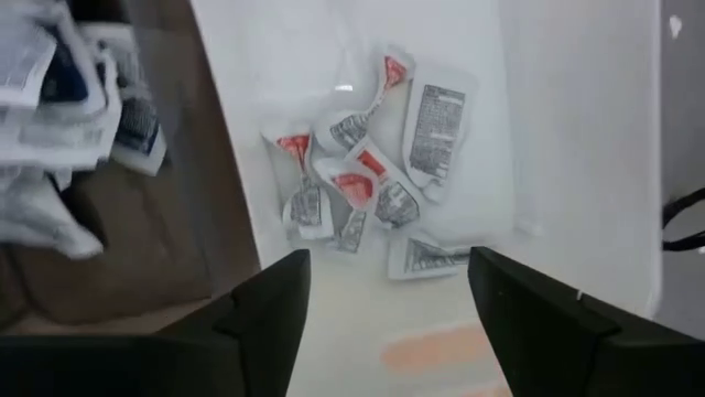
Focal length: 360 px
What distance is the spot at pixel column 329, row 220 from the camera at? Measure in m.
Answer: 0.177 m.
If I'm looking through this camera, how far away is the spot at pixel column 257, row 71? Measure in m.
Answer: 0.168 m.
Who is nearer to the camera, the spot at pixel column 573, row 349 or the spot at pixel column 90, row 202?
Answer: The spot at pixel column 573, row 349.
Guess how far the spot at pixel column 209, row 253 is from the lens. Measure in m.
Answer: 0.184 m.
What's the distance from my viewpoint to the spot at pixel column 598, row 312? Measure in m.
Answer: 0.064 m.
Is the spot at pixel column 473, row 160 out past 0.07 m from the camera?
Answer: Yes.
